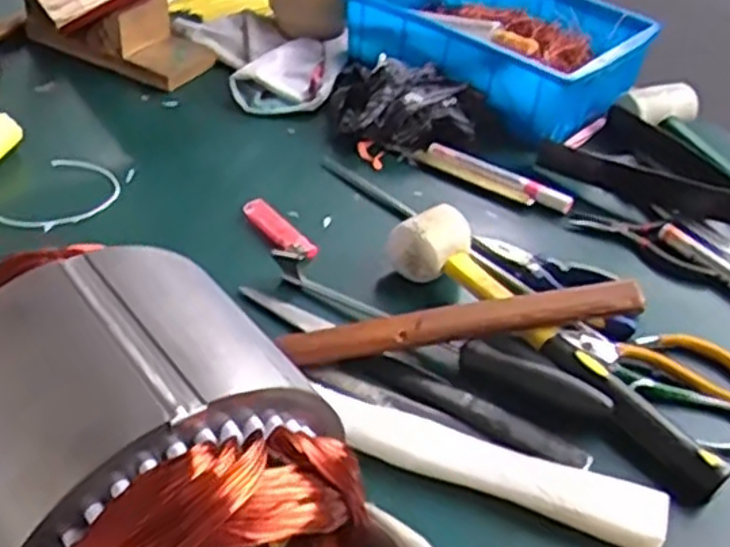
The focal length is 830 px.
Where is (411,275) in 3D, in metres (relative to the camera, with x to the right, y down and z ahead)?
(0.036, 0.001, 0.645)

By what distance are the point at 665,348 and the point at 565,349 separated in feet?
0.293

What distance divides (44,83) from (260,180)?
279mm

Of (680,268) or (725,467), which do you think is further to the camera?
(680,268)

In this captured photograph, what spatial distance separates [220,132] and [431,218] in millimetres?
266

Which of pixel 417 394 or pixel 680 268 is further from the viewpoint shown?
pixel 680 268

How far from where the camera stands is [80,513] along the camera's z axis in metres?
0.280

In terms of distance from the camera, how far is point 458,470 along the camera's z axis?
50.6cm

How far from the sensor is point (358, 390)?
56.7 centimetres

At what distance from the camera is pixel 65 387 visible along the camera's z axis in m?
0.300

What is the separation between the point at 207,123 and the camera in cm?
81.1

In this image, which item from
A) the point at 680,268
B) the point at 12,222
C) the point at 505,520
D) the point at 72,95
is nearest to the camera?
the point at 505,520

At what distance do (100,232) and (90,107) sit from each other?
202mm

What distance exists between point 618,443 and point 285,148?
40.9 centimetres

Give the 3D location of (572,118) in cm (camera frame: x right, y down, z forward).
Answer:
(20.8, -15.6, 83.1)

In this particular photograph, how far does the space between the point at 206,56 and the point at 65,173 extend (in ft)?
0.818

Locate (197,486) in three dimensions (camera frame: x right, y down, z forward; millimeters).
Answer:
(-58, 74, 288)

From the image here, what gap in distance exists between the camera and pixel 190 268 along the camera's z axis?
374mm

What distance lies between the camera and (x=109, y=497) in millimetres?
281

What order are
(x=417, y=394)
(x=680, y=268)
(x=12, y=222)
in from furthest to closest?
(x=680, y=268) > (x=12, y=222) > (x=417, y=394)

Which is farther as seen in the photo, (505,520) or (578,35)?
(578,35)

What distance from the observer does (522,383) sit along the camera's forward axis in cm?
57.0

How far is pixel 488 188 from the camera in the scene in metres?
0.761
